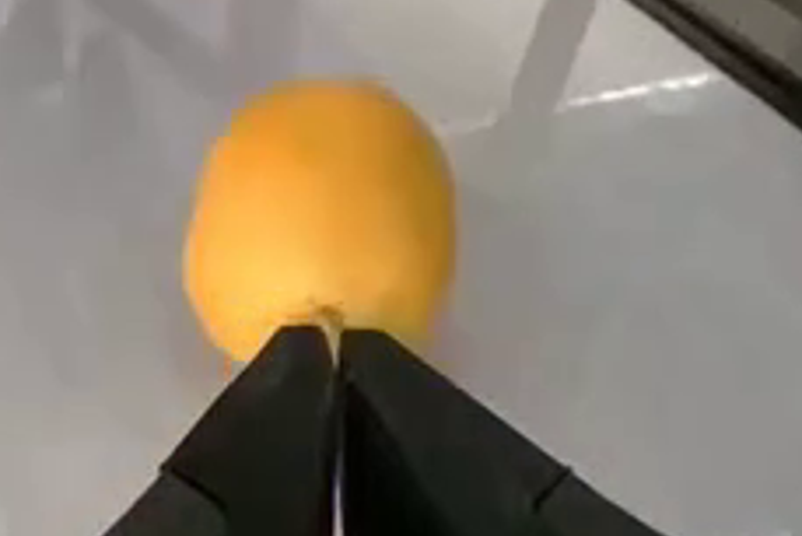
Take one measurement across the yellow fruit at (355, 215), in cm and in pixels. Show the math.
Actual size: about 5.4 cm
Edges: (187, 224), (456, 211)
Apparent size = sqrt((456 - 187)^2 + (224 - 211)^2) = 269 px
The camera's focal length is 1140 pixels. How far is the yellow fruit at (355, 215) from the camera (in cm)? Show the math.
Distance = focal length * actual size / apparent size = 1140 * 5.4 / 269 = 22.9 cm
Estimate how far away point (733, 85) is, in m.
0.346
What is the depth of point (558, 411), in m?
0.240
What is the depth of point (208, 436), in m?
0.080
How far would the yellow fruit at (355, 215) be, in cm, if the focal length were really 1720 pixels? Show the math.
Distance = focal length * actual size / apparent size = 1720 * 5.4 / 269 = 34.5 cm
